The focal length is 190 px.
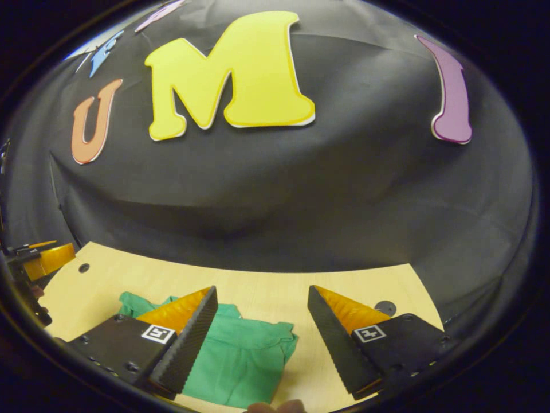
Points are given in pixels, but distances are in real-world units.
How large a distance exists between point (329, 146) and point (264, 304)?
1.144ft

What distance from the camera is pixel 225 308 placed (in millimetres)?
294

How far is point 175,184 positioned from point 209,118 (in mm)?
173

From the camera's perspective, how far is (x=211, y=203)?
0.35 m

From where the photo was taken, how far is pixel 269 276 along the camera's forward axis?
0.39 metres

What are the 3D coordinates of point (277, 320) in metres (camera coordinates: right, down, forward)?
(0.008, 0.241, 0.279)

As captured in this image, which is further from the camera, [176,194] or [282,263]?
[282,263]

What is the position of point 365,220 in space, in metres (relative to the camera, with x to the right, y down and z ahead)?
(0.184, 0.031, 0.340)

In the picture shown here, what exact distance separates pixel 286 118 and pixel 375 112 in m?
0.15

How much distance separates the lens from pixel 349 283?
1.189 ft

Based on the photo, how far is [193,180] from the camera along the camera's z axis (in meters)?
0.33

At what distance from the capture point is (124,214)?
39.9 cm

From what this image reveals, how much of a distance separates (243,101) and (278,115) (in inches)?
2.50

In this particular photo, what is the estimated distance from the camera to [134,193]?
0.36m

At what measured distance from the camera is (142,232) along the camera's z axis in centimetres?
42.5

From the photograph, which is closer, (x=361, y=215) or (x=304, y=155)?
(x=304, y=155)

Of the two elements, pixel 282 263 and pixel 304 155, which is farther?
pixel 282 263
